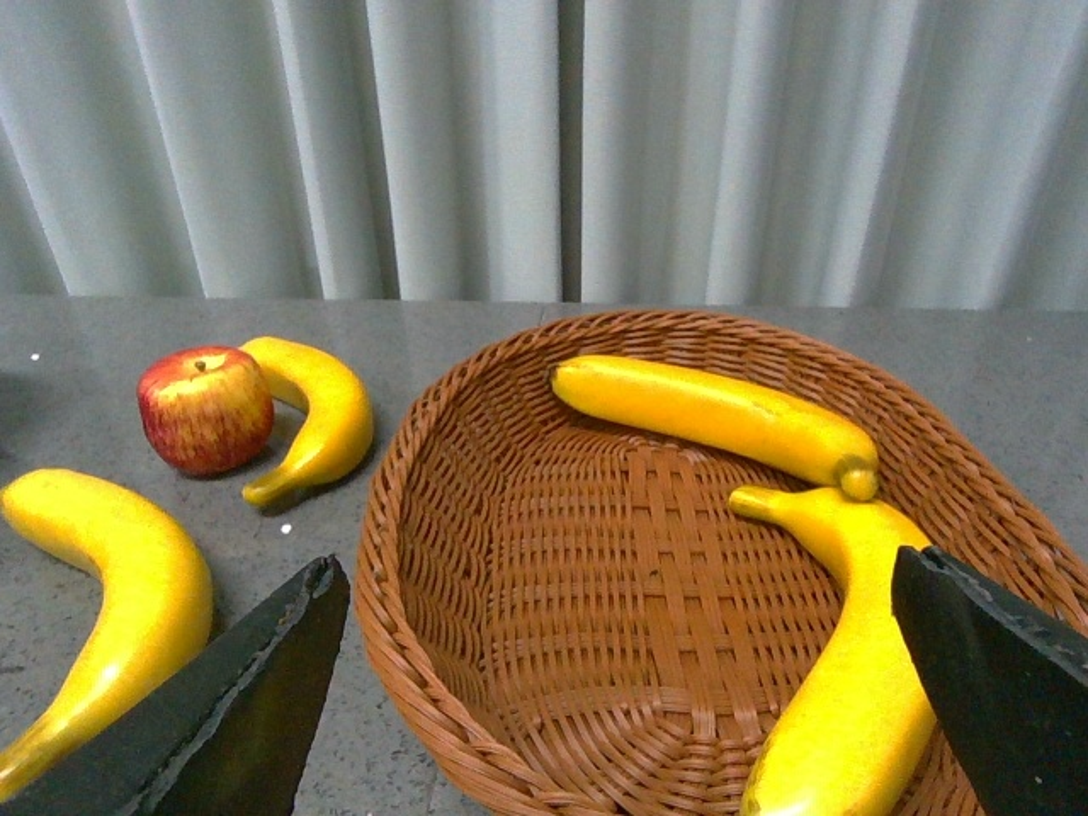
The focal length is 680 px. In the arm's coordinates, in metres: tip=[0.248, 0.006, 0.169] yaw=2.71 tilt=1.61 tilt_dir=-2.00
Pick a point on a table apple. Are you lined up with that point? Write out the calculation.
Table apple: at (206, 410)
Going straight down, the gripper lands: below the picture
Offset right in the picture ~ -0.196 m
Offset up in the picture ~ 0.247 m
Picture right, in the arm's axes = (cos(yaw), sin(yaw)) = (cos(2.71), sin(2.71)) = (-0.908, 0.418)
Picture up, in the arm's axes = (-sin(yaw), cos(yaw)) = (-0.418, -0.908)
Move = offset right * picture right + offset up * picture up = -0.196 * (-0.908, 0.418) + 0.247 * (-0.418, -0.908) = (0.075, -0.306) m
Target = tip + move = (0.248, 0.006) + (0.075, -0.306) = (0.323, -0.300) m
Length of the move = sqrt(0.075**2 + (-0.306)**2) = 0.315 m
Lined up (within 0.02 m)? 0.315 >= 0.02, so no
